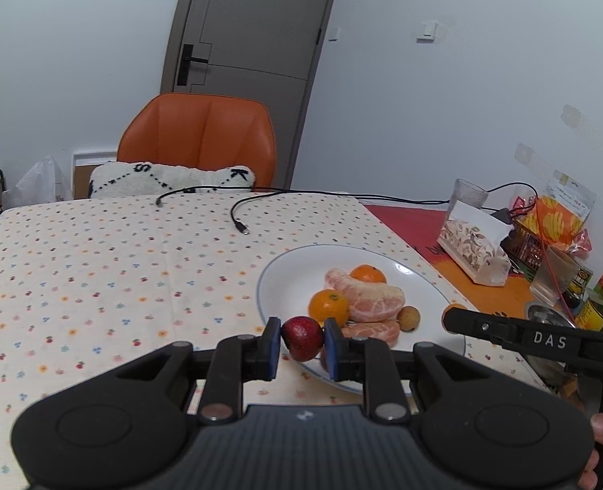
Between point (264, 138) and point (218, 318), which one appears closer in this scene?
point (218, 318)

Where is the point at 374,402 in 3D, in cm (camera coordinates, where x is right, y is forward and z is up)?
(1.7, 6.3, -3.8)

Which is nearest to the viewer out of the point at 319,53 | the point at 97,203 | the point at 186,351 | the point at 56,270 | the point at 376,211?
the point at 186,351

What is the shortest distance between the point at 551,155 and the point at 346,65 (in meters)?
1.140

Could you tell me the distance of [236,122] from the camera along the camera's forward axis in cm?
81.1

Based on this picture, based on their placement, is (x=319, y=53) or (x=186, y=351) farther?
(x=319, y=53)

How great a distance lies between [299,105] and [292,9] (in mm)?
639

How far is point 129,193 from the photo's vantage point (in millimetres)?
670

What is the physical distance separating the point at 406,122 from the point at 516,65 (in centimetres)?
52.5

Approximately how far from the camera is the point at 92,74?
42.20 inches

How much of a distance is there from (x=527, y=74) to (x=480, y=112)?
22.7 cm

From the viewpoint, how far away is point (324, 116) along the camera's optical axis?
1565 millimetres

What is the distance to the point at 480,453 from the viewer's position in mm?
39

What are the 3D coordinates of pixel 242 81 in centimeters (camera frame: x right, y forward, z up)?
(-33.2, 148.0, 92.9)

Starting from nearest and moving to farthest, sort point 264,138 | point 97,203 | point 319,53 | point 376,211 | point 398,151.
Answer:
point 97,203 → point 376,211 → point 264,138 → point 398,151 → point 319,53

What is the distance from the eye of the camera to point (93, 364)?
7.15 inches

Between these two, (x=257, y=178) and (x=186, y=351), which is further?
(x=257, y=178)

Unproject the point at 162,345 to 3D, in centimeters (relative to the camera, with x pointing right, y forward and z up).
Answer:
(-11.8, 22.1, -8.3)

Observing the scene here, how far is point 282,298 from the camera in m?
0.280

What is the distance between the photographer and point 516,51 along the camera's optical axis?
1.966 feet

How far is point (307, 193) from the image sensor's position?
60.6 centimetres

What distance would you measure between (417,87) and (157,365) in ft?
4.039

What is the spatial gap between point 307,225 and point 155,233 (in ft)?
0.755
